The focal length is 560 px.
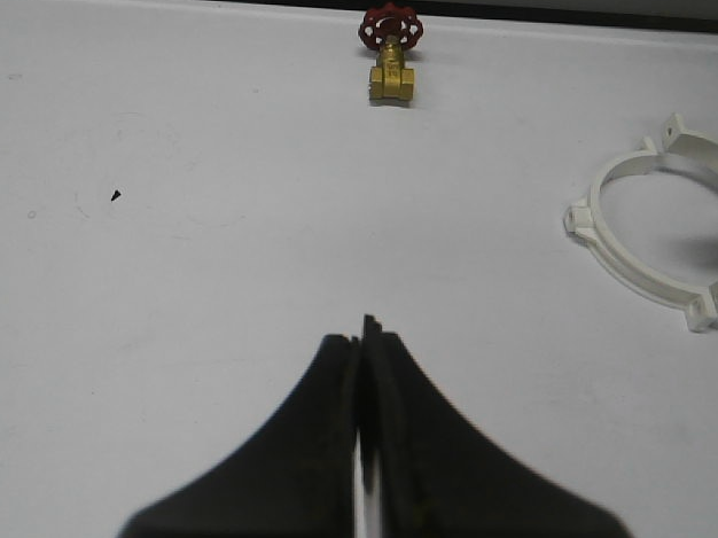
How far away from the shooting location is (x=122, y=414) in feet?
0.984

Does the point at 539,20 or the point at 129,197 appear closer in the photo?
the point at 129,197

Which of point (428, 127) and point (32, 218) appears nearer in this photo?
point (32, 218)

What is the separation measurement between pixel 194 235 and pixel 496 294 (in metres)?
0.196

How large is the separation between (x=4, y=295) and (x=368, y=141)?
0.845 feet

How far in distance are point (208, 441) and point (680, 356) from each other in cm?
27.7

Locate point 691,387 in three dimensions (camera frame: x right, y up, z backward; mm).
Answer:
(193, -68, -333)

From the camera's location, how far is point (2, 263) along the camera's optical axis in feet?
1.121

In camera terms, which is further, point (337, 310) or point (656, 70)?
point (656, 70)

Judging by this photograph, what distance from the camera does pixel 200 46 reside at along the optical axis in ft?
1.526

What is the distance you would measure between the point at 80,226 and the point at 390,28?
0.278 metres

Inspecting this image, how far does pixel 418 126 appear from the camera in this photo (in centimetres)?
43.4

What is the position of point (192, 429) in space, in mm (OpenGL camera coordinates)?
(-87, -83, -299)

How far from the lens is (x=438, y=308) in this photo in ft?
1.143

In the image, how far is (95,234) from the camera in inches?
14.07

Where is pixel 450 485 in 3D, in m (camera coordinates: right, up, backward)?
(0.010, -0.025, -0.066)

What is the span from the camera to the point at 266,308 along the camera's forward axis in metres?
0.340

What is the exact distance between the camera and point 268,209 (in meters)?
0.379

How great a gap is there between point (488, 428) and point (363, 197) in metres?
0.171

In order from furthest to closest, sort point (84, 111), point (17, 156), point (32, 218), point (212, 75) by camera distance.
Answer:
point (212, 75) > point (84, 111) > point (17, 156) > point (32, 218)

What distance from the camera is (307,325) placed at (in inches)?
13.20

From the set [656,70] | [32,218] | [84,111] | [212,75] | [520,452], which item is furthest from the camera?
[656,70]

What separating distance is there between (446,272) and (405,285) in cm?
2.9
